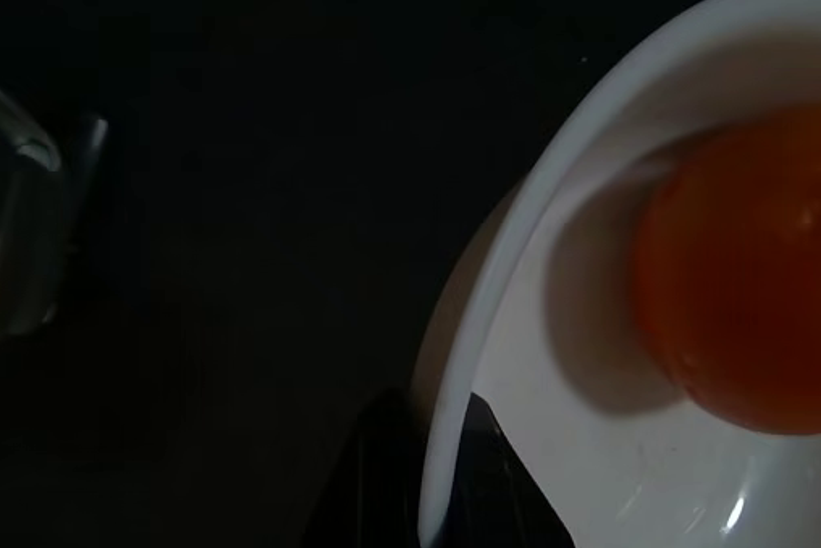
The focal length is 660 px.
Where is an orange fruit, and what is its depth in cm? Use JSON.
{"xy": [755, 267], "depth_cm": 10.7}
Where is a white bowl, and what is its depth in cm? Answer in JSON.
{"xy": [618, 448], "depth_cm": 14.2}
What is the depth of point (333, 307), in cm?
33.9
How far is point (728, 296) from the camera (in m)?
0.11
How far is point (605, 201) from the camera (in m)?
0.12
